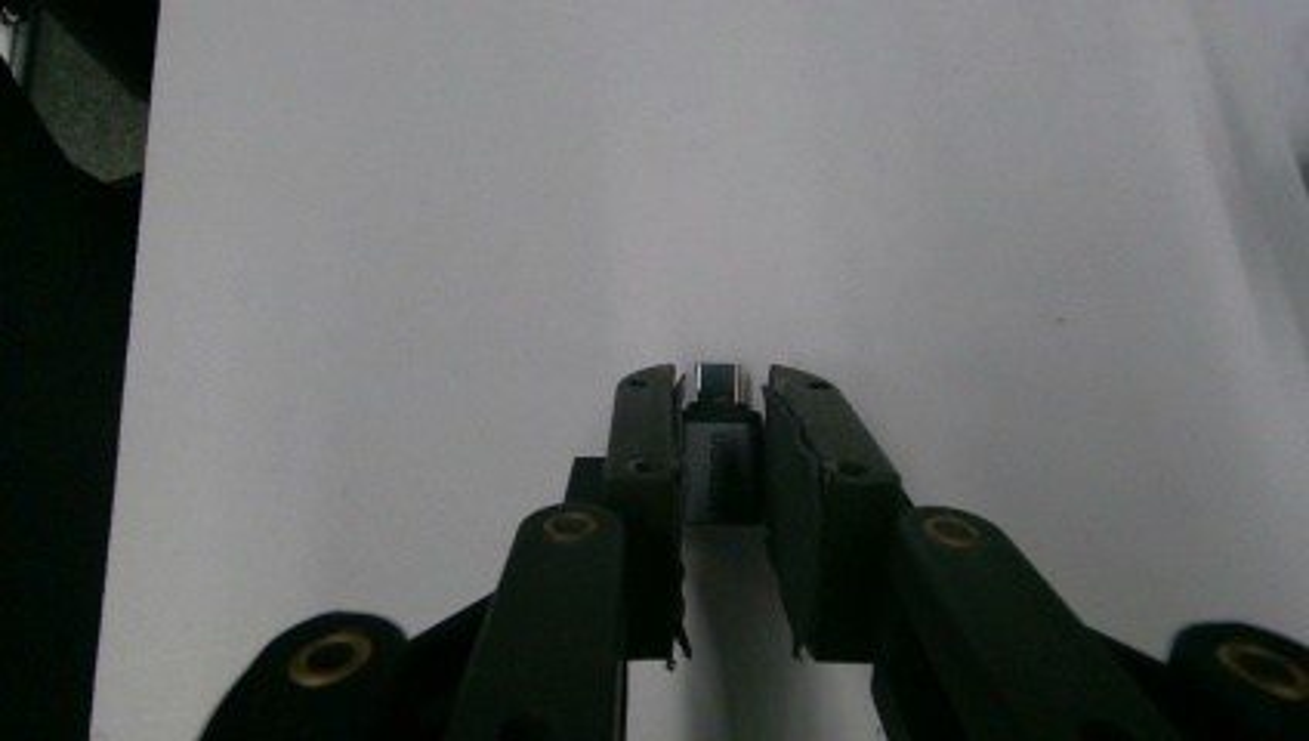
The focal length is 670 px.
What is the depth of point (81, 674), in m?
0.14
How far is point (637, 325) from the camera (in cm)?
12.1
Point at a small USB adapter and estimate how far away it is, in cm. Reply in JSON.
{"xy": [720, 421], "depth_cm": 9.3}
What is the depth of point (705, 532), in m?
0.10
